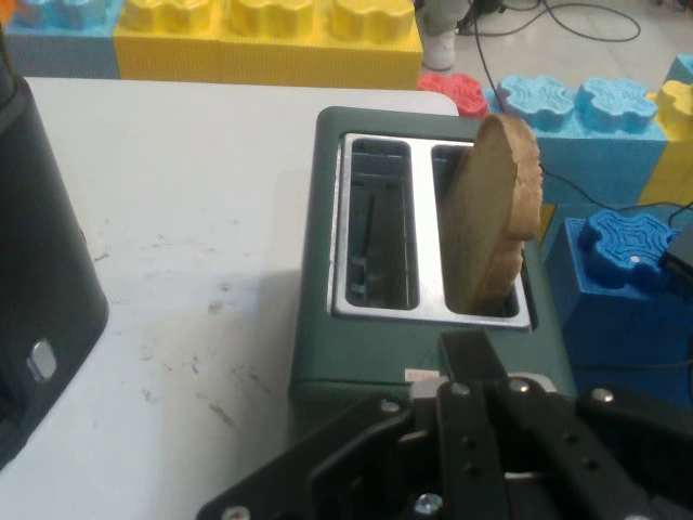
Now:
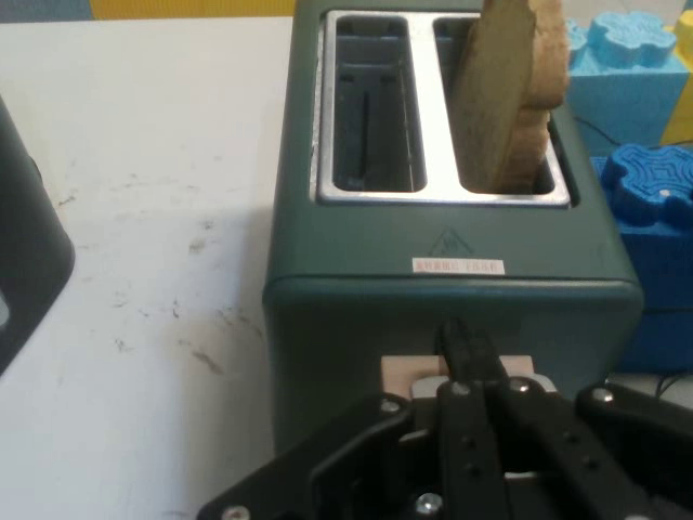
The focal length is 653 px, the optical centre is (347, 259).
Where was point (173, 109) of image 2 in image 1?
[196, 173]
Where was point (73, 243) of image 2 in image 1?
[107, 298]
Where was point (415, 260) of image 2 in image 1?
[407, 371]
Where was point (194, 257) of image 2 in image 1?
[212, 317]
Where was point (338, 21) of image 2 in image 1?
[353, 142]
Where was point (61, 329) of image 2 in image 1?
[95, 378]
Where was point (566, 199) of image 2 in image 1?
[528, 323]
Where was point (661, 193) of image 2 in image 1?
[631, 259]
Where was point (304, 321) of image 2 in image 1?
[319, 413]
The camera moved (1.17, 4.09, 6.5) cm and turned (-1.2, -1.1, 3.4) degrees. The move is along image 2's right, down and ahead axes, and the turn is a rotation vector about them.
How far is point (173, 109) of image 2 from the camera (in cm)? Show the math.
In image 1: (196, 173)
Lens distortion: small
With the camera's turn undone = (196, 173) rotated by (1.2, 1.1, -3.4) degrees = (204, 168)
Disparity in y = 168 - 109 = 59 px
Pixels from centre = 168 - 259 = -91 px
Depth = (focal length * move down - pixels from centre * move ahead) / disparity = (653 * 4.09 - (-91) * 6.5) / 59 = (2670.77 - (-591.5)) / 59 = 3262.27 / 59 = 55.3 cm
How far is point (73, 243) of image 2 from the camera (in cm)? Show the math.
In image 1: (107, 298)
Lens distortion: small
With the camera's turn undone = (107, 298) rotated by (1.2, 1.1, -3.4) degrees = (124, 298)
Disparity in y = 298 - 243 = 55 px
Pixels from centre = 298 - 259 = 39 px
Depth = (focal length * move down - pixels from centre * move ahead) / disparity = (653 * 4.09 - 39 * 6.5) / 55 = (2670.77 - 253.5) / 55 = 2417.27 / 55 = 44.0 cm
